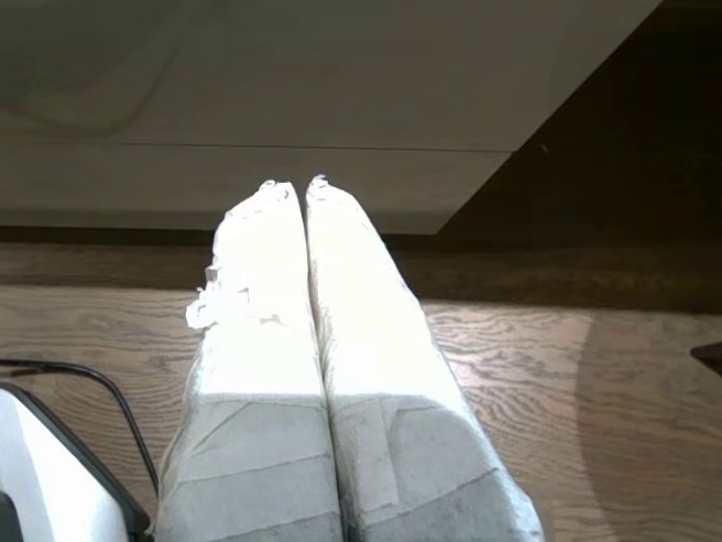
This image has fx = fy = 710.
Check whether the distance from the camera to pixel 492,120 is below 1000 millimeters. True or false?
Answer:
true
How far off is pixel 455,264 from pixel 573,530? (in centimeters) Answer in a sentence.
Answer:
In the real scene, pixel 573,530 and pixel 455,264 are separated by 31.8 centimeters, point to point.
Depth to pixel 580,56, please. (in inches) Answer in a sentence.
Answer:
Relative to the camera, pixel 580,56 sits at a depth of 17.7 inches.
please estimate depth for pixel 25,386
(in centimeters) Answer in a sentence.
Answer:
Pixel 25,386 appears at a camera distance of 80.1 centimeters.
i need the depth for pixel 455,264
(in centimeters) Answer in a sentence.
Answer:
In camera coordinates, pixel 455,264 has a depth of 89.0 centimeters.
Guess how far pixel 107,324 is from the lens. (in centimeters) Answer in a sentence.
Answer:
Relative to the camera, pixel 107,324 sits at a depth of 83.8 centimeters.
